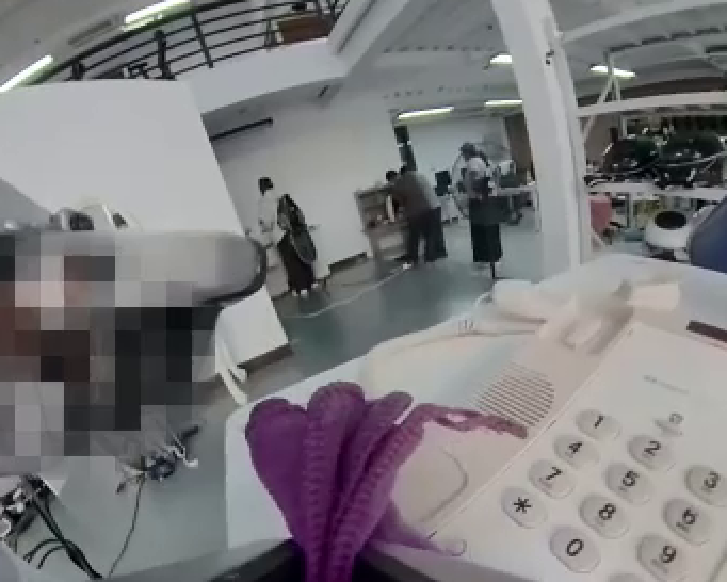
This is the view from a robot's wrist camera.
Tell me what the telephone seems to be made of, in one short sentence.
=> The telephone seems to be made of plastic.
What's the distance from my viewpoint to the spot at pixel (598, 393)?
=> about 146 mm
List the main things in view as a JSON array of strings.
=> ["telephone", "purple fabric", "people", "cables", "white pillar", "shelves", "ceiling lights", "railing"]
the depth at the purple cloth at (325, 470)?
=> about 86 mm
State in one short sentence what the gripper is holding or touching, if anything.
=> The gripper seems to be holding a bunched-up piece of purple ribbed fabric.
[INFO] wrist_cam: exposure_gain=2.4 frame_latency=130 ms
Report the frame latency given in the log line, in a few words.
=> 130 ms
